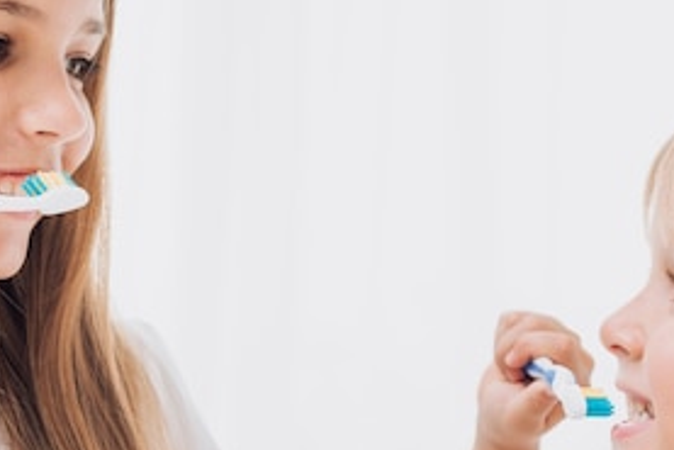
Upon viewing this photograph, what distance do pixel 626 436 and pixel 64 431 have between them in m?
0.40

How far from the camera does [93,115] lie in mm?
1115

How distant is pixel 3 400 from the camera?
111 centimetres

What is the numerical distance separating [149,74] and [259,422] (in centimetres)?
50

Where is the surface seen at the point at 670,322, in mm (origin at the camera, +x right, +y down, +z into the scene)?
(215, 63, 996)

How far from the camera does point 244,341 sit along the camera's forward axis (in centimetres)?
213

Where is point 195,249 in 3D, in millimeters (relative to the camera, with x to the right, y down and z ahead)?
(-195, 34, 2132)

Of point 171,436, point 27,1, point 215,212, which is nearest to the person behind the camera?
point 27,1

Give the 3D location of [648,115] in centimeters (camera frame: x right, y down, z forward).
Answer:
(43, -15, 214)

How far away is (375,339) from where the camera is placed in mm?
2140

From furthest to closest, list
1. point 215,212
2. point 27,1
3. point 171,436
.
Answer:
point 215,212 → point 171,436 → point 27,1

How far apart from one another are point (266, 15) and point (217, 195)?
10.0 inches

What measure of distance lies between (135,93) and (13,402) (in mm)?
1078

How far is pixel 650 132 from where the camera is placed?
2140mm

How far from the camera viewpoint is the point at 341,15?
7.03 feet

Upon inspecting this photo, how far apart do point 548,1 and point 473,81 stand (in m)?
0.15

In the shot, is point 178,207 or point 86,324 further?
point 178,207

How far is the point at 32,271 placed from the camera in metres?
1.13

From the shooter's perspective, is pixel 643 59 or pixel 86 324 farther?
pixel 643 59

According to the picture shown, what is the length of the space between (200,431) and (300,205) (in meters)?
0.95

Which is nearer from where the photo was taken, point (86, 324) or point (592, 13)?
point (86, 324)

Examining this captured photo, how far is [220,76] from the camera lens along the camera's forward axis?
2132 millimetres

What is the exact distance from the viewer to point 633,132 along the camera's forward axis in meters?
2.14
